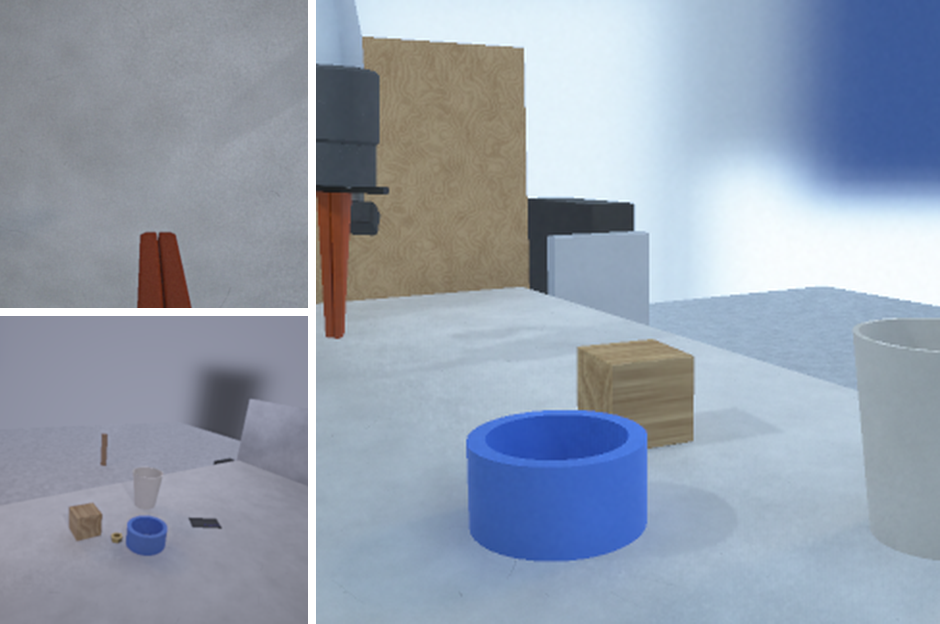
Query: Straight-line distance, the surface at (205, 77) to the surface at (196, 291)? I need it in cm. Digits only.
Result: 15.3
Query: Compared with the surface at (228, 118), is the surface at (12, 274) farther from the camera? Write 1 for yes and 0 for no.
Result: 1
Query: From the surface at (12, 274), how far is the surface at (123, 131)? I need it in cm. Digits only.
Result: 14.7
Query: Which one is deeper in the image, the surface at (137, 111) or the surface at (196, 291)?
Result: surface at (196, 291)
Query: please estimate depth for the surface at (159, 117)
I need it in cm. Digits only.
Result: 13.5
Query: Camera-to-surface at (123, 131) range? I need it in cm. Digits only.
Result: 13.9
Query: What distance separates the surface at (205, 77) from the camera? I need it in cm. Digits only.
Result: 12.6
